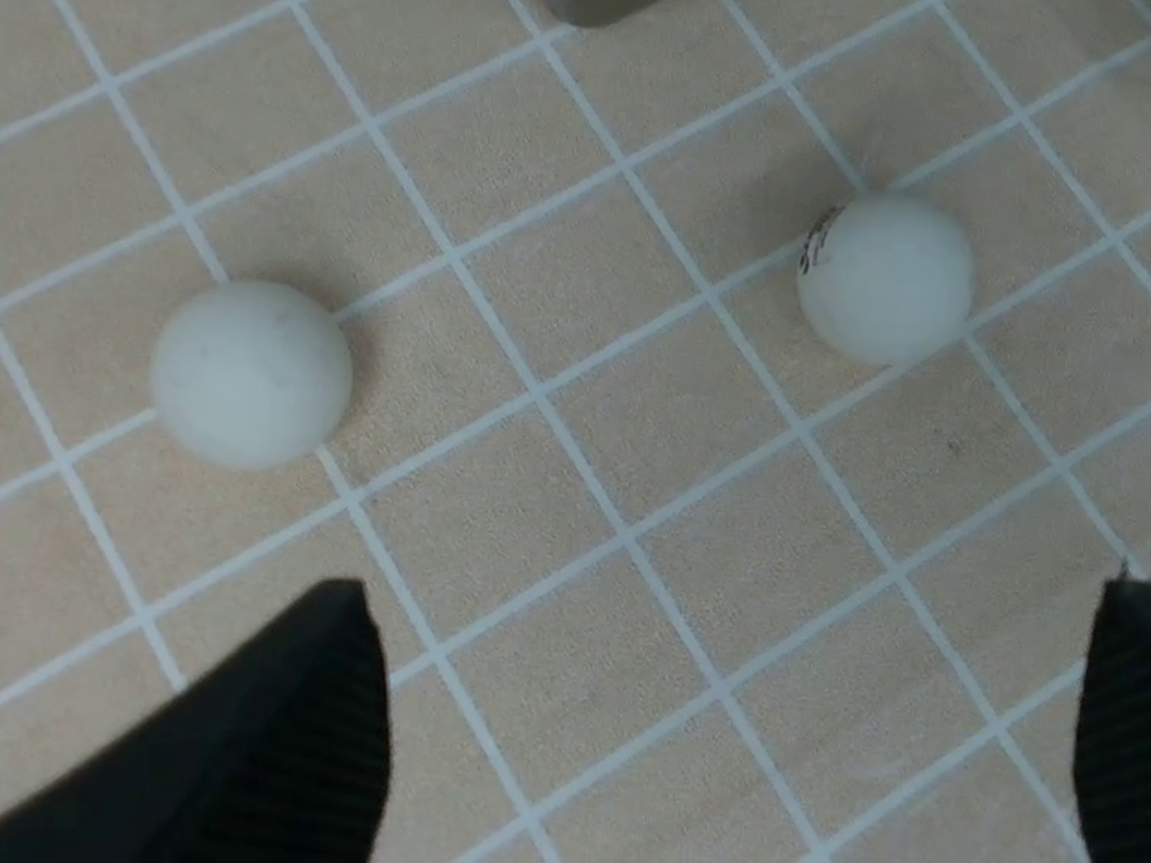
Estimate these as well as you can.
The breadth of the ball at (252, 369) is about 3.9 centimeters.
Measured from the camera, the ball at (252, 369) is 27.0 centimeters away.
